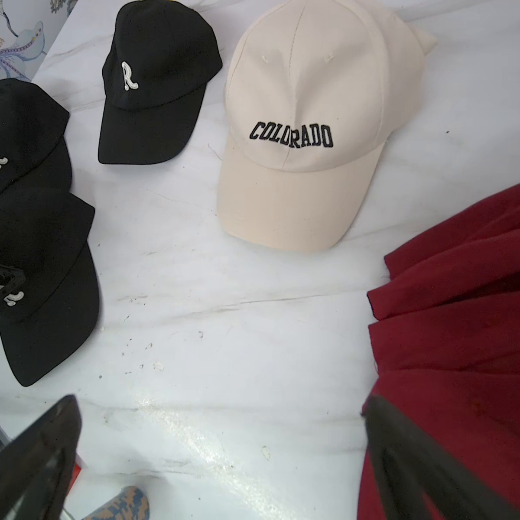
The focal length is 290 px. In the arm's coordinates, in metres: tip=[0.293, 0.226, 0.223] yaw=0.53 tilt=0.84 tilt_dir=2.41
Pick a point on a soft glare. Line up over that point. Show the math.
Soft glare: pixel (197, 441)
Spot straight below the gripper: (292, 376)
Offset right in the image ≈ -0.099 m
Offset up in the image ≈ -0.060 m
Image right, in the arm's axes = (cos(yaw), sin(yaw)) = (cos(0.53), sin(0.53)) = (0.863, 0.506)
Image up, in the arm's axes = (-sin(yaw), cos(yaw)) = (-0.506, 0.863)
Move = offset right × image right + offset up × image up = -0.099 × (0.863, 0.506) + (-0.060) × (-0.506, 0.863) = (-0.055, -0.102) m
Goal = tip + move = (0.293, 0.226) + (-0.055, -0.102) = (0.238, 0.124) m
Length of the move = √((-0.055)² + (-0.102)²) = 0.116 m
Lined up already (within 0.02 m)? 0.116 ≥ 0.02, so no
